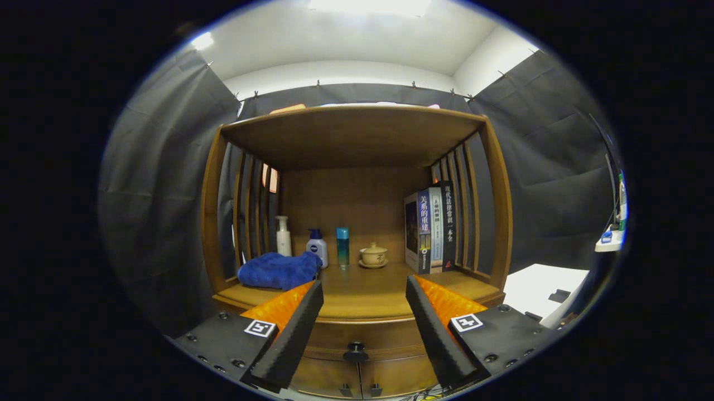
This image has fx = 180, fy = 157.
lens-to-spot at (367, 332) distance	0.231 m
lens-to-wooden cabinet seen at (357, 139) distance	0.404 m
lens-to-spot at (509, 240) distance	0.240 m
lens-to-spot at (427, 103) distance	1.129 m
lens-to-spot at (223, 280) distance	0.268 m
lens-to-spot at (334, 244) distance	0.610 m
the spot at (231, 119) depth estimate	1.003 m
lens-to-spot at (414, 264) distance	0.483 m
